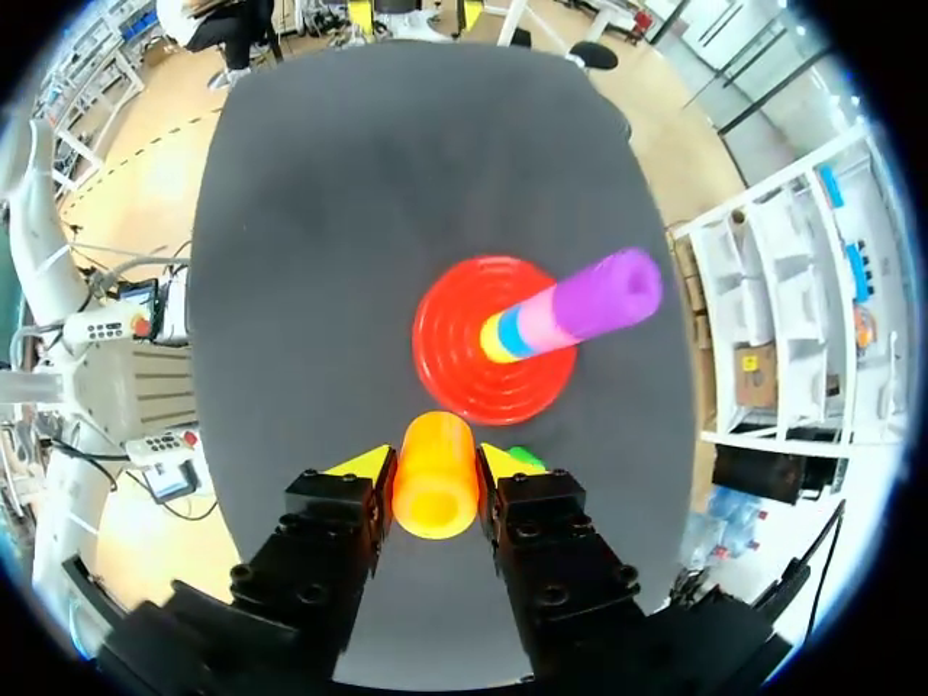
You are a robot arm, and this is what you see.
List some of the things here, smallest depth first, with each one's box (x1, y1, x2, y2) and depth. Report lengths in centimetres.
red plate: [412, 257, 576, 425], 28.5 cm
cardboard box: [695, 315, 712, 349], 116.4 cm
cardboard box: [684, 277, 706, 313], 118.2 cm
cardboard box: [674, 238, 699, 278], 120.8 cm

